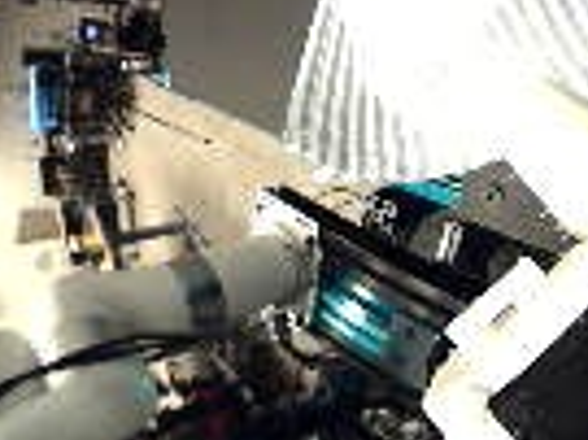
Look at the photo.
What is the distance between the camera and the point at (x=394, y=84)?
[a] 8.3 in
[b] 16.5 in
a

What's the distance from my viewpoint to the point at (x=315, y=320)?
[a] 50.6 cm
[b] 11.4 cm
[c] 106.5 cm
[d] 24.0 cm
a

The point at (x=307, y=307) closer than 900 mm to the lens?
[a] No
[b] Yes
b

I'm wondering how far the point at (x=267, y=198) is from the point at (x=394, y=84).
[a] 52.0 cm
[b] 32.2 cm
b

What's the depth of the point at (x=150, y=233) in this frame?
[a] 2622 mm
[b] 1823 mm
a

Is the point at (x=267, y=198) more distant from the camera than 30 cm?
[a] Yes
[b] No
a

